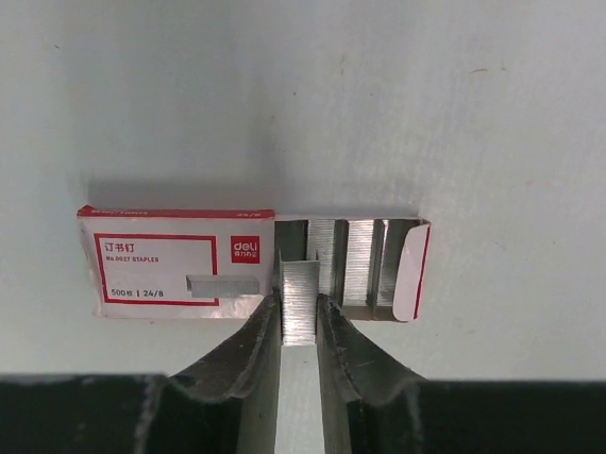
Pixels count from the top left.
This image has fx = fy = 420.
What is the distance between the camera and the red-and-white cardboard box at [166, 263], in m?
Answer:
It's roughly 0.144 meters from the lens.
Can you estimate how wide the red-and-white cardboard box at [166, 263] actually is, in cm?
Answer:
It measures about 3.9 centimeters.
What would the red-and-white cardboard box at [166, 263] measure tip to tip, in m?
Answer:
Roughly 0.064 meters at its longest.
